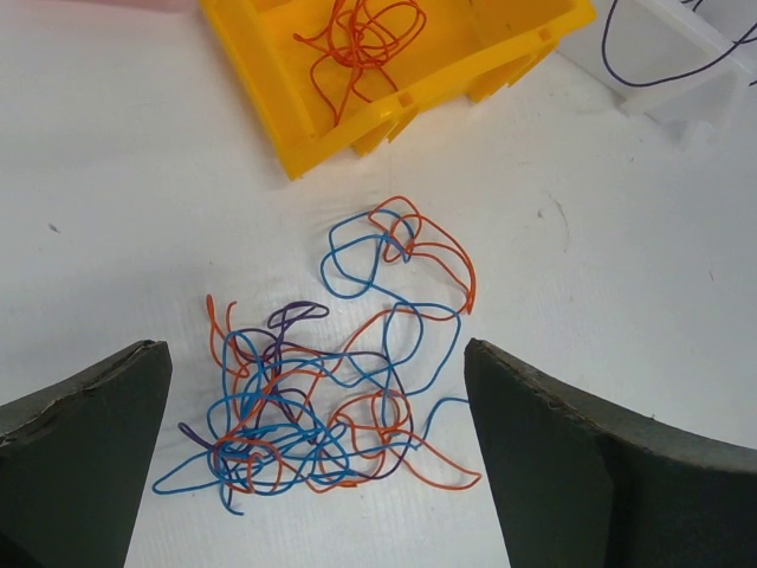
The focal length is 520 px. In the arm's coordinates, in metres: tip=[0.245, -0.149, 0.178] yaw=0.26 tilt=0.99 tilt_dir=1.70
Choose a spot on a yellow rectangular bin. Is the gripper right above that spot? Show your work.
Yellow rectangular bin: pixel (465, 64)
Going straight down, the gripper lands at: (268, 346)
Gap right in the picture ≈ 0.089 m
Gap up in the picture ≈ 0.141 m
Picture right, in the arm's axes = (cos(yaw), sin(yaw)) = (cos(0.26), sin(0.26)) = (0.966, 0.257)
Picture up, in the arm's axes = (-sin(yaw), cos(yaw)) = (-0.257, 0.966)
Move = gap right × picture right + gap up × picture up = 0.089 × (0.966, 0.257) + 0.141 × (-0.257, 0.966) = (0.050, 0.159) m
New position = tip + move = (0.245, -0.149) + (0.050, 0.159) = (0.295, 0.010) m
Length of the move = √(0.050² + 0.159²) = 0.167 m
Lined up (within 0.02 m)? 0.167 ≥ 0.02, so no
